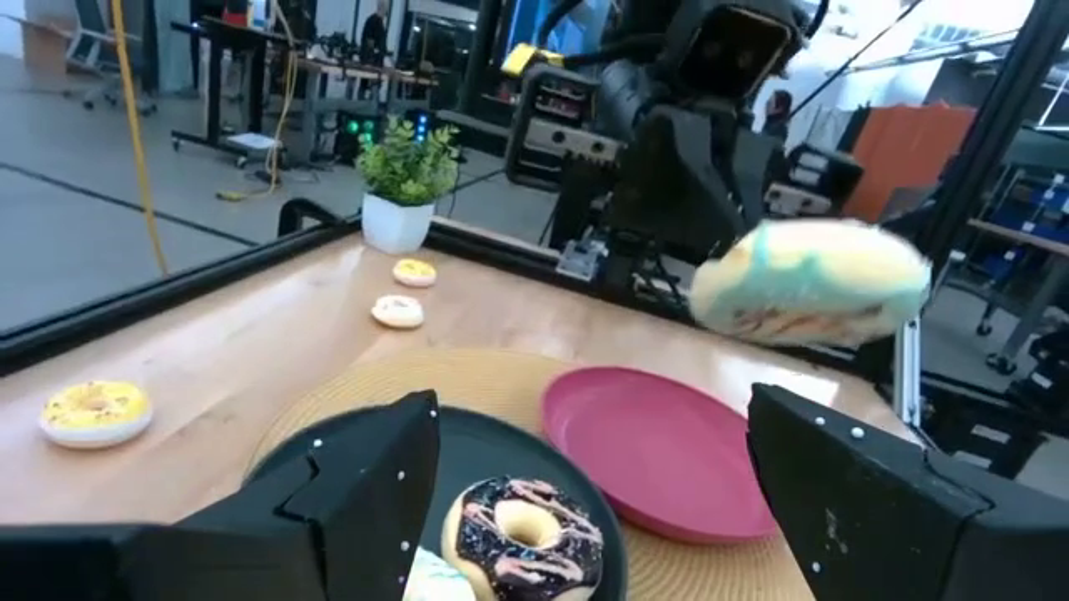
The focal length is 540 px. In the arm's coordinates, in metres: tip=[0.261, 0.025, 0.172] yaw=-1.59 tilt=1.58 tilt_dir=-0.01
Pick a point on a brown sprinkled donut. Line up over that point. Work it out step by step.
Brown sprinkled donut: pixel (526, 533)
Spot straight below the gripper: below the picture
Error right in the picture: about 0.022 m
Error up in the picture: about 0.124 m
Picture right, in the arm's axes = (cos(yaw), sin(yaw)) = (cos(-1.59), sin(-1.59)) = (-0.019, -1.000)
Picture up, in the arm's axes = (-sin(yaw), cos(yaw)) = (1.000, -0.019)
Move = error right * picture right + error up * picture up = 0.022 * (-0.019, -1.000) + 0.124 * (1.000, -0.019) = (0.124, -0.024) m
Target = tip + move = (0.261, 0.025) + (0.124, -0.024) = (0.385, 0.001) m
Distance to move = sqrt(0.124^2 + (-0.024)^2) = 0.126 m
Lined up to begin with (within 0.02 m)? 0.126 >= 0.02, so no
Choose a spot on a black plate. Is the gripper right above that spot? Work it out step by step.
Black plate: pixel (473, 451)
Spot straight below the gripper: below the picture
Error right in the picture: about -0.013 m
Error up in the picture: about 0.205 m
Picture right, in the arm's axes = (cos(yaw), sin(yaw)) = (cos(-1.59), sin(-1.59)) = (-0.019, -1.000)
Picture up, in the arm's axes = (-sin(yaw), cos(yaw)) = (1.000, -0.019)
Move = error right * picture right + error up * picture up = -0.013 * (-0.019, -1.000) + 0.205 * (1.000, -0.019) = (0.205, 0.009) m
Target = tip + move = (0.261, 0.025) + (0.205, 0.009) = (0.466, 0.034) m
Distance to move = sqrt(0.205^2 + 0.009^2) = 0.205 m
Lined up (within 0.02 m)? 0.205 >= 0.02, so no
